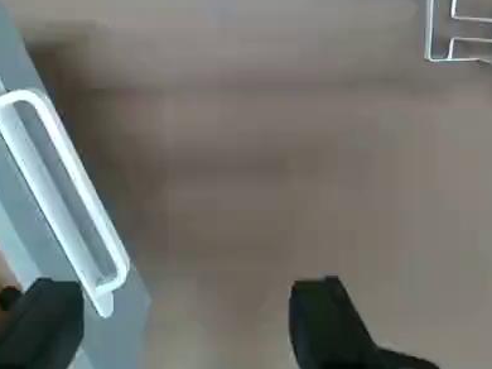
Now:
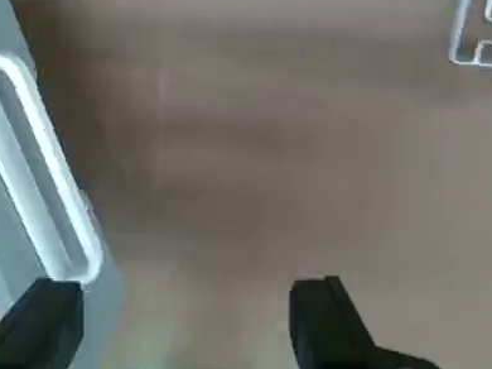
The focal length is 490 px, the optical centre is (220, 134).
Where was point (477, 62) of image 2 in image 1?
[451, 58]
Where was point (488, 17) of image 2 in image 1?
[454, 15]
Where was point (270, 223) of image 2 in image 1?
[282, 232]
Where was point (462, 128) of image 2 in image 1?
[448, 121]
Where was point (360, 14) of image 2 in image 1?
[338, 28]
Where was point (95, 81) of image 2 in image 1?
[105, 117]
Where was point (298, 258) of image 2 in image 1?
[313, 264]
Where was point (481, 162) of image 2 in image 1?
[472, 151]
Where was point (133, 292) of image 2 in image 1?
[160, 316]
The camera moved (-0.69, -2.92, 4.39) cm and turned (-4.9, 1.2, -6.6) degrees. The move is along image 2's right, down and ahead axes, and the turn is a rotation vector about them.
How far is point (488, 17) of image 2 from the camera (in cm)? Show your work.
In image 1: (454, 15)
Lens distortion: small
Without the rotation = (454, 15) rotated by (4.9, -1.2, 6.6) degrees = (461, -1)
Parallax in x = 461 - 488 = -27 px
Pixels from centre = 461 - 220 = 241 px
Depth = (focal length × move right - pixels from centre × move ahead) / parallax = (490 × (-0.69) - 241 × 4.39) / (-27) = (-338.1 - 1057.99) / (-27) = -1396.09 / (-27) = 51.7 cm
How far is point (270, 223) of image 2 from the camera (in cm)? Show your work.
In image 1: (282, 232)
Lens distortion: small
Without the rotation = (282, 232) rotated by (4.9, -1.2, 6.6) degrees = (262, 195)
Parallax in y = 195 - 223 = -28 px
Pixels from centre = 195 - 134 = 61 px
Depth = (focal length × move down - pixels from centre × move ahead) / parallax = (490 × (-2.92) - 61 × 4.39) / (-28) = (-1430.8 - 267.79) / (-28) = -1698.59 / (-28) = 60.7 cm
